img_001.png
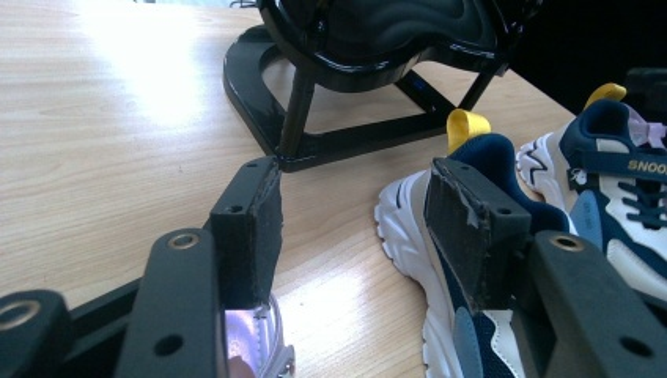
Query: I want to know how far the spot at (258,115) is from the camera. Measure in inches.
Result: Somewhere near 12.3 inches.
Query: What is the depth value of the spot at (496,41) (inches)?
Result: The depth is 13.6 inches.
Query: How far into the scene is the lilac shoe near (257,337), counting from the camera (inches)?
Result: It's about 7.4 inches away.
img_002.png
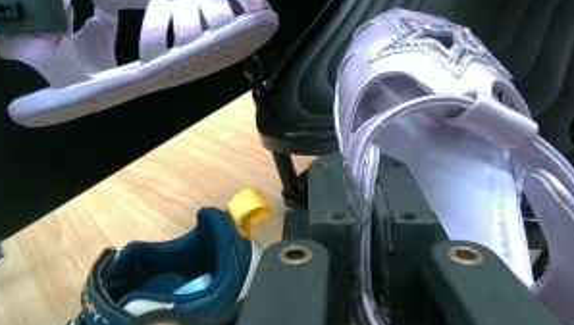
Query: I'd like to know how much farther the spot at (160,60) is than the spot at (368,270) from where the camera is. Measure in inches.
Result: That's about 6.5 inches.
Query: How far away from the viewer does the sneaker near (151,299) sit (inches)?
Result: I'd say 9.6 inches.
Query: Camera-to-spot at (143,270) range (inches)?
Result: 11.4 inches or so.
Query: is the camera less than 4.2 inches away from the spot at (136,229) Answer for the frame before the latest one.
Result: no
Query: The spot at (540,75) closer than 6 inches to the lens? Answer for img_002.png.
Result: no
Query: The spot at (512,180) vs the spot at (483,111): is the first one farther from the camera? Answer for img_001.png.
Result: no
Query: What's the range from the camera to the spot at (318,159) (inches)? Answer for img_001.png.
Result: Looks like 11.9 inches.
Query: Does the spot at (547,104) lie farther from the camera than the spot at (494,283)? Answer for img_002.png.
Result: yes
